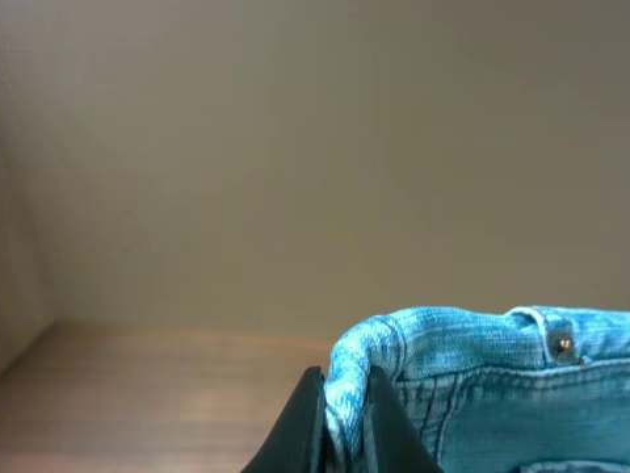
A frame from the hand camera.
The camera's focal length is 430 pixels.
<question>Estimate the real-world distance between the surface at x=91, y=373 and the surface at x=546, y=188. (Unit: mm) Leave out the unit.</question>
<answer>826</answer>
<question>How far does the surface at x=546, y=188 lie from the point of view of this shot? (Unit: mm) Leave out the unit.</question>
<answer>632</answer>
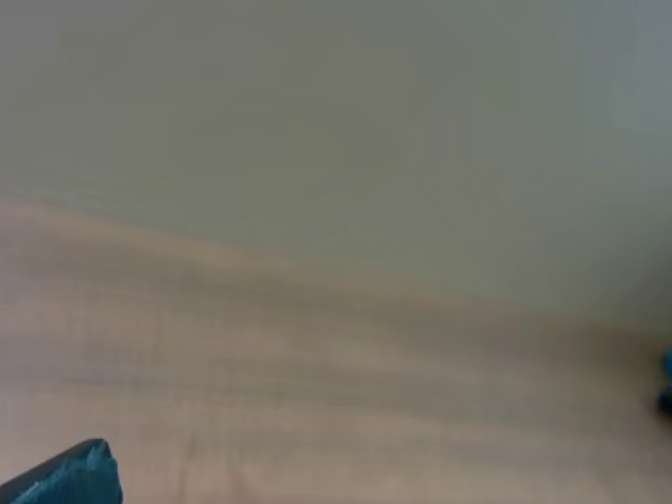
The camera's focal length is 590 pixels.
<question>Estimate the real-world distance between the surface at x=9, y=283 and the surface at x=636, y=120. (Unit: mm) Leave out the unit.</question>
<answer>653</answer>
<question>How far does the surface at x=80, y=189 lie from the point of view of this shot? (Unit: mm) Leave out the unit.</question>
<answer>590</answer>
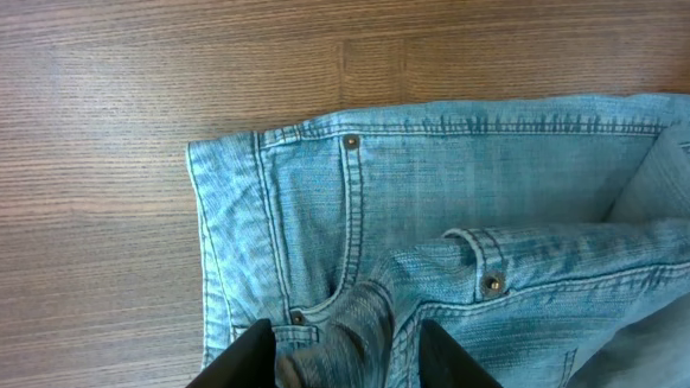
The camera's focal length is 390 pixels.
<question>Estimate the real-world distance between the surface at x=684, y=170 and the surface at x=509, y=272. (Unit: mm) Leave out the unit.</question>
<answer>131</answer>
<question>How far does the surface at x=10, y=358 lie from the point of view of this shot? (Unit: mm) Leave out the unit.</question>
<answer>236</answer>
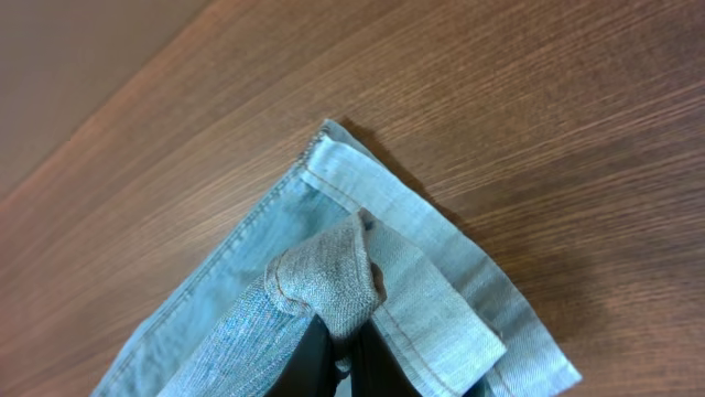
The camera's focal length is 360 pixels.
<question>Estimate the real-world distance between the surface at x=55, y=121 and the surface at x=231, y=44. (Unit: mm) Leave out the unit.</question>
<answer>234</answer>
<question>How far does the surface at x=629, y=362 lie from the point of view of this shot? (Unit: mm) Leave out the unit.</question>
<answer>158</answer>
